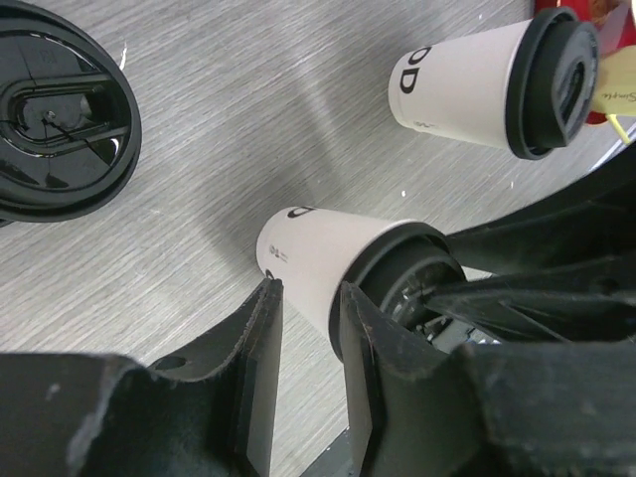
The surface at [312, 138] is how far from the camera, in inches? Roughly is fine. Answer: 11 in
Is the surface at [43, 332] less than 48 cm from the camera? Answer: Yes
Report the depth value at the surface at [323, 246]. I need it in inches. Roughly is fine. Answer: 8 in
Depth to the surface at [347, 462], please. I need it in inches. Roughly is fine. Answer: 17 in
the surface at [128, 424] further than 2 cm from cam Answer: Yes
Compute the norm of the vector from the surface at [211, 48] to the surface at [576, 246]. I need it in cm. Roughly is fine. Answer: 23 cm
